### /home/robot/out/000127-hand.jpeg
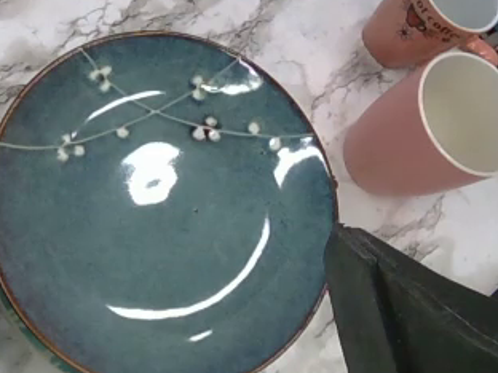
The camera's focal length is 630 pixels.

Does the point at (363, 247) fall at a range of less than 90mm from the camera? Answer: Nope.
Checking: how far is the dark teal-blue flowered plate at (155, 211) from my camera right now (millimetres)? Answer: About 371mm.
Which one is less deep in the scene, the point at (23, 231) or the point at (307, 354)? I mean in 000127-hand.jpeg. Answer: The point at (23, 231).
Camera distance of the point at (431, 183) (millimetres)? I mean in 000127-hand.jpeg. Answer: About 422mm.
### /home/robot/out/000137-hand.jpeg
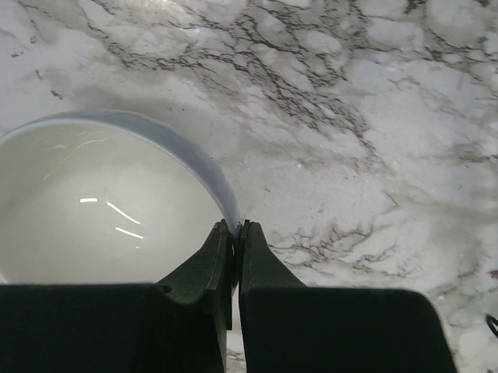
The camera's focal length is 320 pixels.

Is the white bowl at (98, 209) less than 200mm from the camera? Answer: Yep.
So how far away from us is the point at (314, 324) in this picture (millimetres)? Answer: About 31mm.
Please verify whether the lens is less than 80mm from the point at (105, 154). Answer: Nope.
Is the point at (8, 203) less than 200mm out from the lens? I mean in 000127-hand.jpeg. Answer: Nope.
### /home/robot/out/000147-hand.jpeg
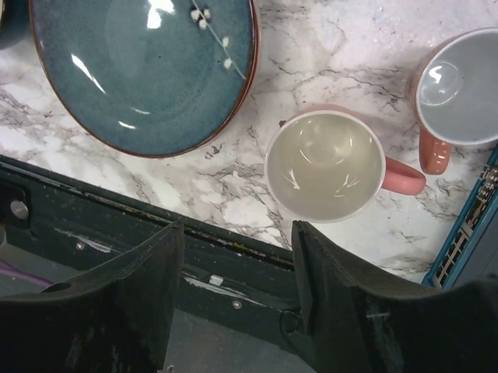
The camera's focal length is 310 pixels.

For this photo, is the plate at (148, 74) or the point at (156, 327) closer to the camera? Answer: The point at (156, 327).
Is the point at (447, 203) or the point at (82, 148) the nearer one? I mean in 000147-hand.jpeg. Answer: The point at (447, 203).
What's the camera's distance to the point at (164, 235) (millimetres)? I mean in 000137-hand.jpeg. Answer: About 179mm.
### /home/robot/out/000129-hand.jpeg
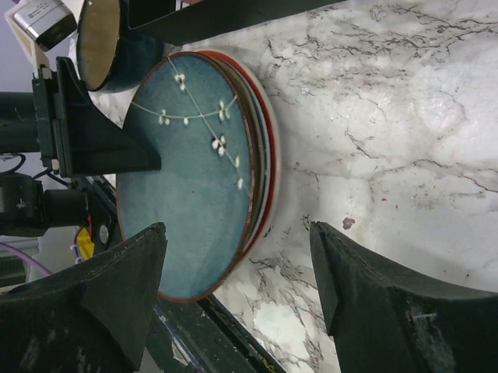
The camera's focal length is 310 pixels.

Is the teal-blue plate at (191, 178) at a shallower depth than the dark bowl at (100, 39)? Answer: Yep.
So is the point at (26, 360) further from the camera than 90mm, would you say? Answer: Nope.
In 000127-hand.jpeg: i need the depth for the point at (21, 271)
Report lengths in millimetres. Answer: About 320mm.
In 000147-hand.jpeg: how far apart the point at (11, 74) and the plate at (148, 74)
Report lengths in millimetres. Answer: About 213mm.
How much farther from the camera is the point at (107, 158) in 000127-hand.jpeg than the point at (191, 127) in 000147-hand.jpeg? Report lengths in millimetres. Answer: 86mm.
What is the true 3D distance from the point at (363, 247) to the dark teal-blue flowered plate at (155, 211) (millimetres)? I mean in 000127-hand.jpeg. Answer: About 252mm.
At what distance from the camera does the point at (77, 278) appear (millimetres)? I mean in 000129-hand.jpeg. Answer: About 81mm.
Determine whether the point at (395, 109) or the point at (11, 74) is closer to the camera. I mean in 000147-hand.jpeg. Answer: The point at (395, 109).
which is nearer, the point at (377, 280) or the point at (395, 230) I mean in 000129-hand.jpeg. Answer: The point at (377, 280).
